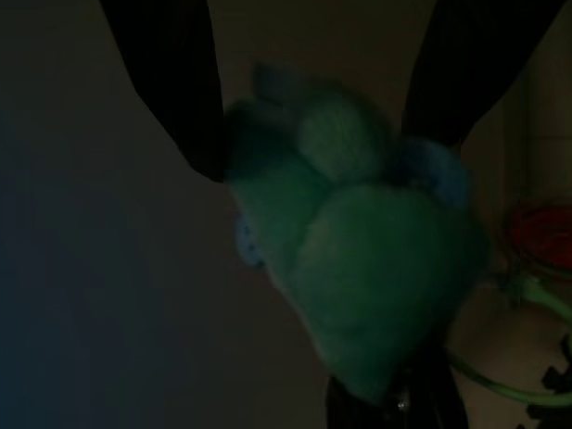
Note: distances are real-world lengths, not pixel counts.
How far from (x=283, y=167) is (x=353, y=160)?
1.9 centimetres

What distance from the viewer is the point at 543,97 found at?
80.7 centimetres

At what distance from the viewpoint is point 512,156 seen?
829 millimetres

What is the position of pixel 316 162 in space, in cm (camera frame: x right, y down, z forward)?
(0.7, -1.1, 7.8)

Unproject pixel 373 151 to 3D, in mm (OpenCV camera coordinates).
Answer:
(17, -12, 73)

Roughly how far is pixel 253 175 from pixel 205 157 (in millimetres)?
12

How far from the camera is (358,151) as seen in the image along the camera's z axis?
0.237 feet

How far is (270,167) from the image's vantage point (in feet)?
0.286

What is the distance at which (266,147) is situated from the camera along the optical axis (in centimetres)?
8.9

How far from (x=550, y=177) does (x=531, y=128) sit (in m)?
0.121

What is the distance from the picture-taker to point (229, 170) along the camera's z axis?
91 millimetres

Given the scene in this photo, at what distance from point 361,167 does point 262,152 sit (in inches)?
1.06

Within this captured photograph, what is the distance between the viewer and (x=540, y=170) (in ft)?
2.774

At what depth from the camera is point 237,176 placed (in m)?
0.090
